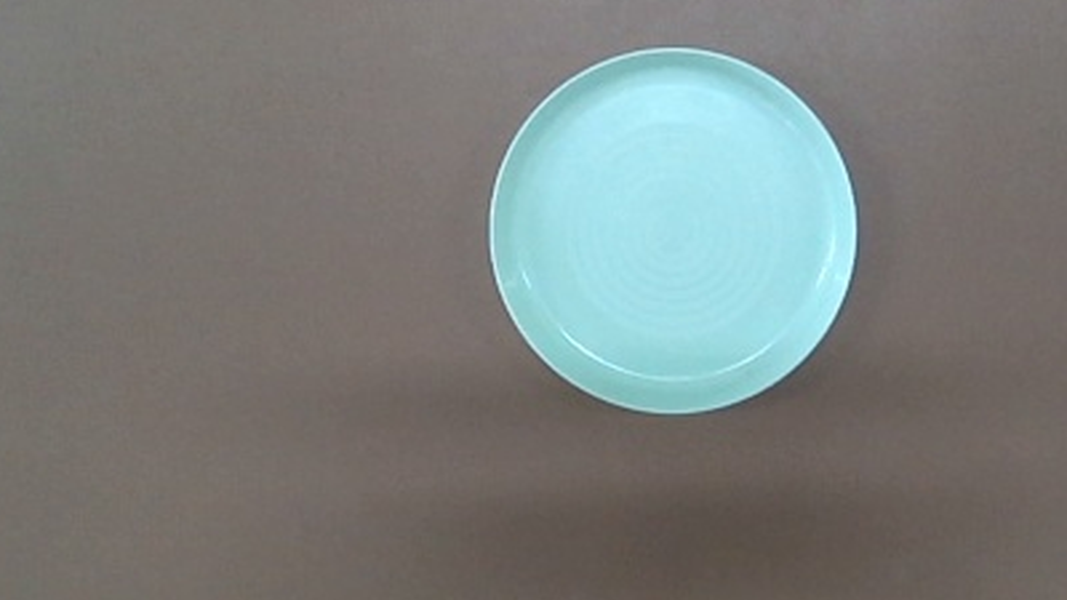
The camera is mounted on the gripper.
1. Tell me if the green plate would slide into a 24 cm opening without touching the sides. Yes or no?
yes
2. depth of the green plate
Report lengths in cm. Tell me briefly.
Roughly 53.6 cm.
